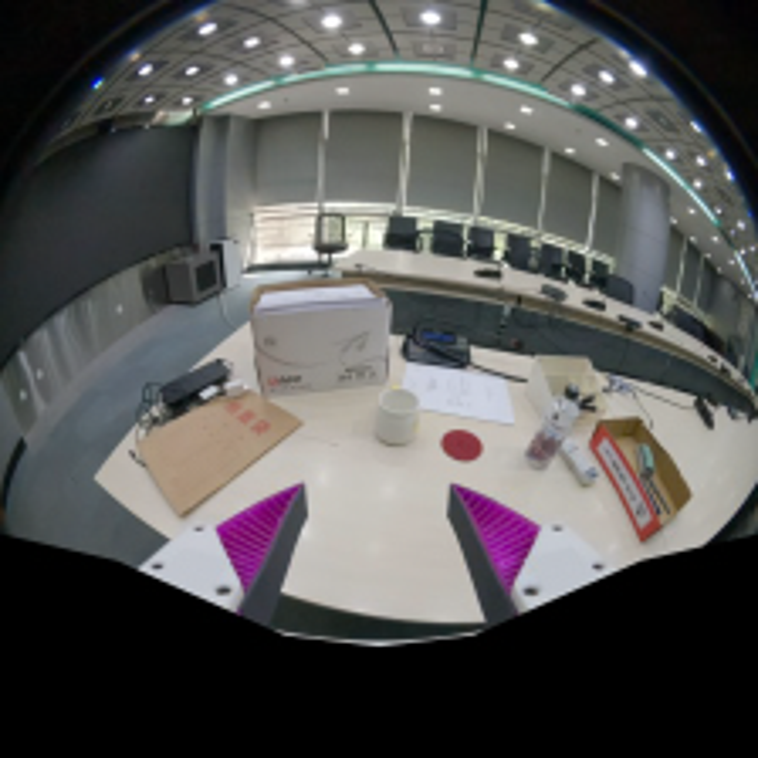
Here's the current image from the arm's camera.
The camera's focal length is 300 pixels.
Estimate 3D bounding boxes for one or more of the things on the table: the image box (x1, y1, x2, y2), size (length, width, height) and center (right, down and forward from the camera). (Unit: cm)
white mug: [376, 389, 420, 447], [8.5, 8.1, 8.7], [3.7, 8.0, 60.0] cm

